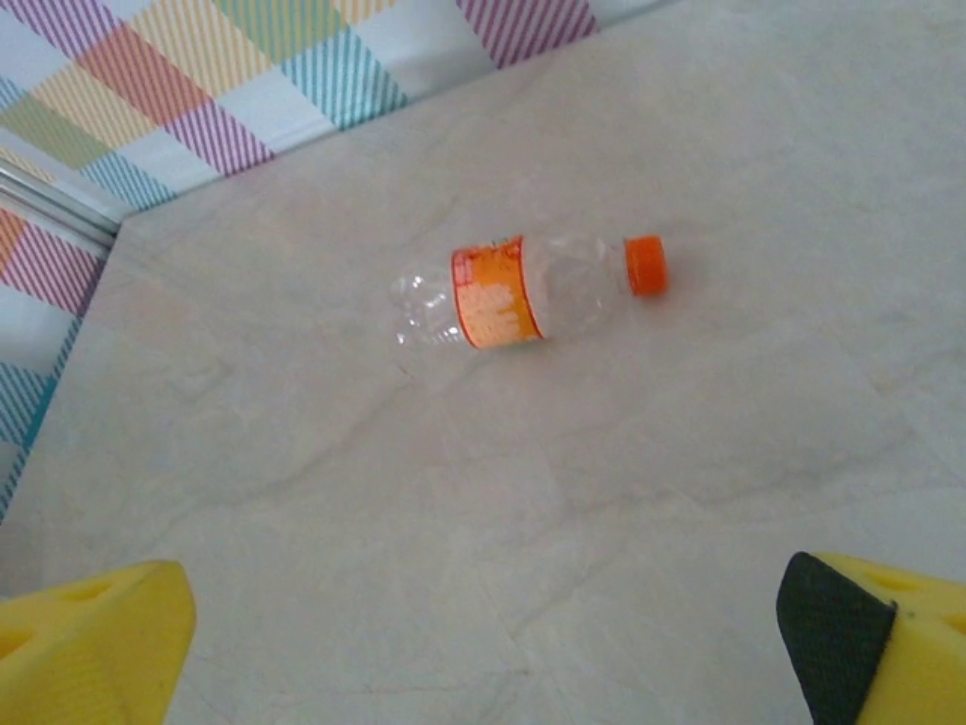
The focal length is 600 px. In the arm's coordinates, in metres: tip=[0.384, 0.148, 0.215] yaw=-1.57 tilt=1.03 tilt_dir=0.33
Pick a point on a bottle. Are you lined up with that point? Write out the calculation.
Bottle: pixel (510, 290)
Spot straight below the gripper: (718, 641)
Offset right in the image ≈ -0.064 m
Offset up in the image ≈ 0.170 m
Image right, in the arm's axes = (cos(yaw), sin(yaw)) = (cos(-1.57), sin(-1.57)) = (0.001, -1.000)
Image up, in the arm's axes = (-sin(yaw), cos(yaw)) = (1.000, 0.001)
Move = offset right · image right + offset up · image up = -0.064 · (0.001, -1.000) + 0.170 · (1.000, 0.001) = (0.170, 0.064) m
Target = tip + move = (0.384, 0.148) + (0.170, 0.064) = (0.554, 0.212) m
Distance to move = √(0.170² + 0.064²) = 0.182 m
Lined up (within 0.02 m)? 0.182 ≥ 0.02, so no
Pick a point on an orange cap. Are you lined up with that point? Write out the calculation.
Orange cap: pixel (645, 249)
Spot straight below the gripper: (718, 641)
Offset right in the image ≈ 0.005 m (measured parallel to the ground, though from here the point appears left of the landing spot)
Offset up in the image ≈ 0.181 m
Image right, in the arm's axes = (cos(yaw), sin(yaw)) = (cos(-1.57), sin(-1.57)) = (0.001, -1.000)
Image up, in the arm's axes = (-sin(yaw), cos(yaw)) = (1.000, 0.001)
Move = offset right · image right + offset up · image up = 0.005 · (0.001, -1.000) + 0.181 · (1.000, 0.001) = (0.181, -0.005) m
Target = tip + move = (0.384, 0.148) + (0.181, -0.005) = (0.565, 0.143) m
Distance to move = √(0.181² + (-0.005)²) = 0.181 m
Lined up (within 0.02 m)? 0.181 ≥ 0.02, so no
